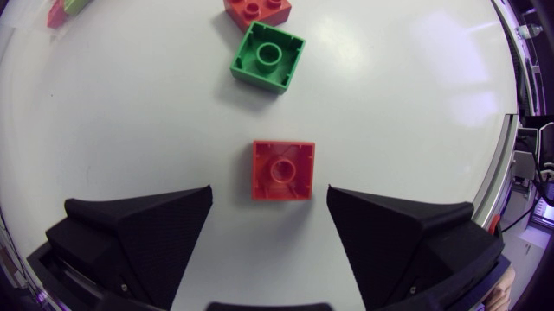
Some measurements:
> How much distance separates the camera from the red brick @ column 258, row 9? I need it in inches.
Its depth is about 4 inches.
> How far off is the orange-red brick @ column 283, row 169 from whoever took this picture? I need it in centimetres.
Close to 10 centimetres.
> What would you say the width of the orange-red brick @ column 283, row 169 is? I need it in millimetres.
About 32 millimetres across.
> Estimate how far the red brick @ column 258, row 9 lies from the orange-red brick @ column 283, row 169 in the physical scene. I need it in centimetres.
Just about 9 centimetres.
